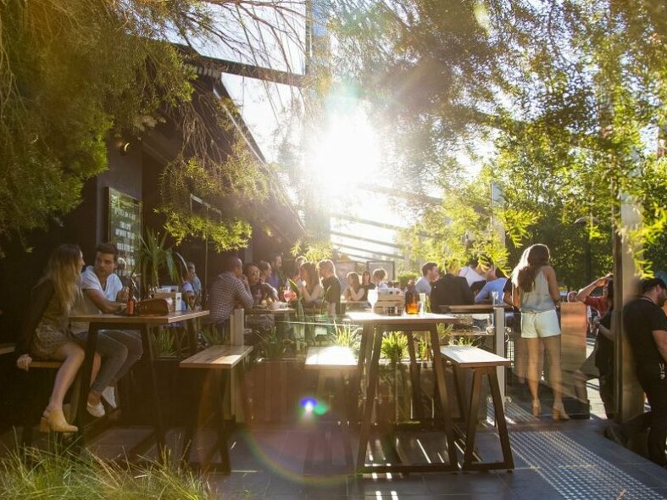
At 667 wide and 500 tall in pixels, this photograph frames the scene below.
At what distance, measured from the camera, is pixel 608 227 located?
2.53 meters

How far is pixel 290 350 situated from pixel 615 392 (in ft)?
8.67

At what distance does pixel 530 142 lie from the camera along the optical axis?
2.20 meters

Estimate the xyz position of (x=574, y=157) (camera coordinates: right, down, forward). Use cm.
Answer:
(75, -29, 208)

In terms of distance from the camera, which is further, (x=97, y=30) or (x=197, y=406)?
(x=197, y=406)

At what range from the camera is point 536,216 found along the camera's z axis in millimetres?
2798

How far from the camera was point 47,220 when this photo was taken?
5.51 m

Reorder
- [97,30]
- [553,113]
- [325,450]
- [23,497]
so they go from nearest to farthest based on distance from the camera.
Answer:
[553,113]
[23,497]
[97,30]
[325,450]

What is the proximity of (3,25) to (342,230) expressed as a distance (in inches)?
85.9

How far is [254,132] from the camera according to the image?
172 inches

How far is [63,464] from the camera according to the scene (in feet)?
10.9

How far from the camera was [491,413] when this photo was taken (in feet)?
19.5

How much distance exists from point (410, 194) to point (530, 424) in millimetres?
3223

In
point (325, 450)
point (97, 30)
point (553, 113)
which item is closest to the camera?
point (553, 113)

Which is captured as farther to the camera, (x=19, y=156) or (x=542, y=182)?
(x=19, y=156)

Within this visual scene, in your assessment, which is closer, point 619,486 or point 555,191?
point 555,191

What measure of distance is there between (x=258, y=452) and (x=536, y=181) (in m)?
2.90

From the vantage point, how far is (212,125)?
18.7ft

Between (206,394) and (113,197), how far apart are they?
2.31 meters

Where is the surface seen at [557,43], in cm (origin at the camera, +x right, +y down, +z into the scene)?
(75, -69, 221)

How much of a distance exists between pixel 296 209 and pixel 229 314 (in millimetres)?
2648

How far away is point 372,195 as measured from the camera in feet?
11.1

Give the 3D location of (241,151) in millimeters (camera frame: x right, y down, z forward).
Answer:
(-633, -683, 4571)
